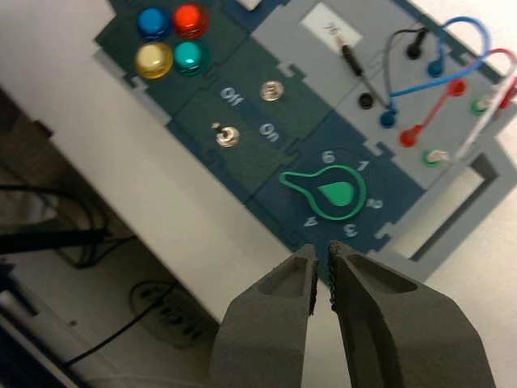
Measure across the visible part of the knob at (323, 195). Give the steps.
True size: about 3.7 cm
Edges: (323, 168), (323, 217)
Size in pixels = 217 - 168 = 49 px
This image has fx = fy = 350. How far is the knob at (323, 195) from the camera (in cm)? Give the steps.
Distance from the camera = focal length * true size / size in pixels = 350 * 3.7 / 49 = 26.4 cm
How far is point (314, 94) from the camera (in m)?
0.29
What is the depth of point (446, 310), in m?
0.08
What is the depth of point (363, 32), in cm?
28.5
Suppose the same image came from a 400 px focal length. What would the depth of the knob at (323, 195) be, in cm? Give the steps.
Distance from the camera = focal length * true size / size in pixels = 400 * 3.7 / 49 = 30.2 cm
